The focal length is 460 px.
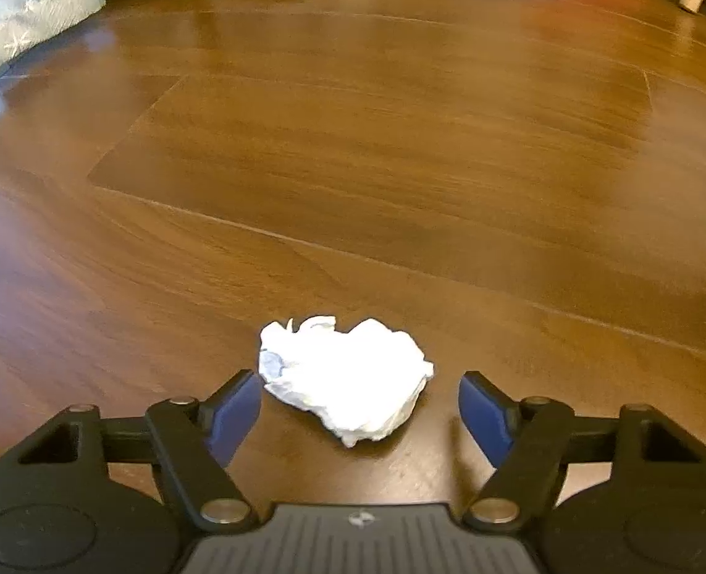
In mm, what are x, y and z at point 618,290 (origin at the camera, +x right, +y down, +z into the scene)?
(137, 3, 209)

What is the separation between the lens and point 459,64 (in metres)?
0.335

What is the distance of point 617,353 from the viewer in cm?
19.1

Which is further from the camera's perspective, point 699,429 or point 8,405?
point 8,405

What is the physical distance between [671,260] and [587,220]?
0.057 meters

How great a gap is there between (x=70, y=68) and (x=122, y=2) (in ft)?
0.697

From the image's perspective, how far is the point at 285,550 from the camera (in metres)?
0.054

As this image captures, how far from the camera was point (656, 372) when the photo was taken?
18.2cm

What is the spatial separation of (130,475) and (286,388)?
0.088 metres

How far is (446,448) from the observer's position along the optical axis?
0.178m

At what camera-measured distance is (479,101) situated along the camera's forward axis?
0.304 meters

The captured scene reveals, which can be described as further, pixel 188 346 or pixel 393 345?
pixel 188 346

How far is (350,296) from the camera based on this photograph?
222 millimetres

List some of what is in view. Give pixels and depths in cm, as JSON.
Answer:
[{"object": "wooden floor", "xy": [372, 171], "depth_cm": 26.9}]

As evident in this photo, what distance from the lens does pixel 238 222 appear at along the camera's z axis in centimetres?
25.6

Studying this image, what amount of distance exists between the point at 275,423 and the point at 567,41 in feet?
1.352

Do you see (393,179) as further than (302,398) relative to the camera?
Yes

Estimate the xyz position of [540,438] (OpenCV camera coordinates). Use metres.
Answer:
(0.037, 0.030, 0.082)
